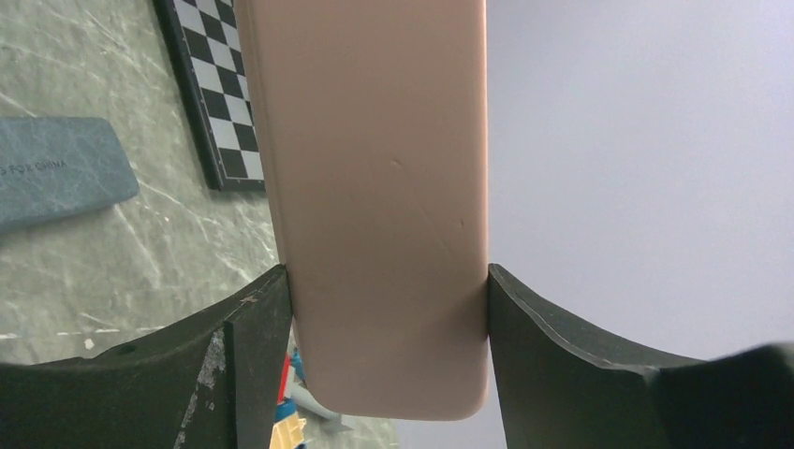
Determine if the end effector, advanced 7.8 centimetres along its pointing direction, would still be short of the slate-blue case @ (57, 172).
Yes.

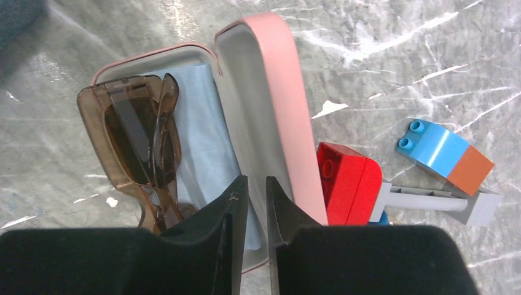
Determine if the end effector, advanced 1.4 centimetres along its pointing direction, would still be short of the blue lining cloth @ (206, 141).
Yes.

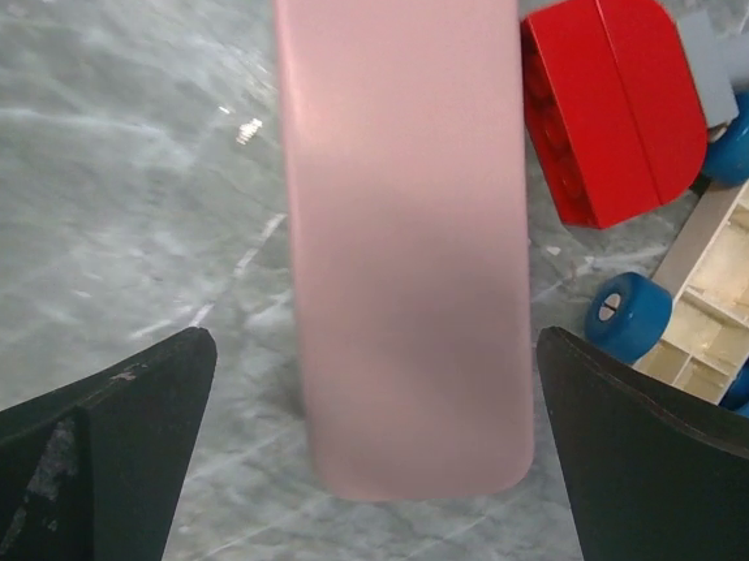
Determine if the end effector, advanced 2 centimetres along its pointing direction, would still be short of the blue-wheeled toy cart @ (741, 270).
Yes.

